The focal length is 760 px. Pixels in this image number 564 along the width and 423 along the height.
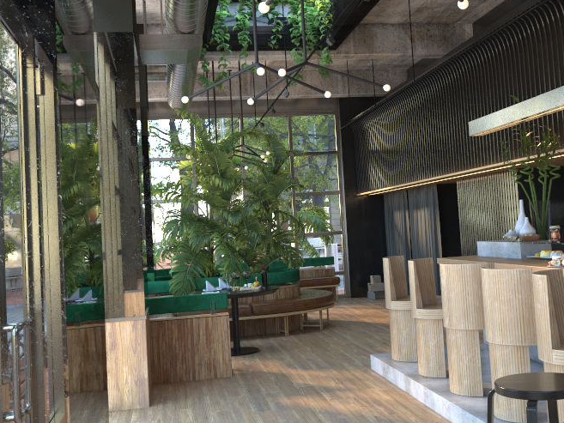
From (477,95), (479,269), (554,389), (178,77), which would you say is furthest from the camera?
(178,77)

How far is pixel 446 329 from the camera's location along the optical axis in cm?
576

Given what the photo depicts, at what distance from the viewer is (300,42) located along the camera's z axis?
423 inches

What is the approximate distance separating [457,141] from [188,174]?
6.60m

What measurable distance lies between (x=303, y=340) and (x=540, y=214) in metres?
3.95

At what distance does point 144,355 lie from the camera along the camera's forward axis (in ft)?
22.1

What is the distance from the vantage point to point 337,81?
1461 centimetres

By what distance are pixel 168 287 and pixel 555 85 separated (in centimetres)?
585

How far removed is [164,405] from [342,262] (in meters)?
8.97

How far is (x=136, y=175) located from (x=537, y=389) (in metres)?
4.37

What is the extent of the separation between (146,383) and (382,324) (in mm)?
4932

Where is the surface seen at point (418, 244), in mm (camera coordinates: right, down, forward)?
(2369, 564, 13120)

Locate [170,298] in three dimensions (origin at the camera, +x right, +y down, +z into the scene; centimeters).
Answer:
(-111, 86, 779)

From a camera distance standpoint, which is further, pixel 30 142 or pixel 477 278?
pixel 477 278

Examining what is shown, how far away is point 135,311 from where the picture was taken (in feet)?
22.1

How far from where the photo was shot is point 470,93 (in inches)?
366

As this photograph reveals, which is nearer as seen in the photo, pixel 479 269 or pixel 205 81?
pixel 479 269

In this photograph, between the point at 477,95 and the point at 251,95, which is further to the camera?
the point at 251,95

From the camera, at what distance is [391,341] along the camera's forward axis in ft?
23.9

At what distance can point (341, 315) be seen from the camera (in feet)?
40.7

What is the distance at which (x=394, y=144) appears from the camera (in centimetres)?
1267

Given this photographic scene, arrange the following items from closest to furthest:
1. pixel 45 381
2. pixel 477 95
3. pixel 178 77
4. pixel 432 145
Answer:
pixel 45 381 < pixel 477 95 < pixel 178 77 < pixel 432 145

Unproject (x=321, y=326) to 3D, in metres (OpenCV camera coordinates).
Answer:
(0.57, 1.62, 10.83)
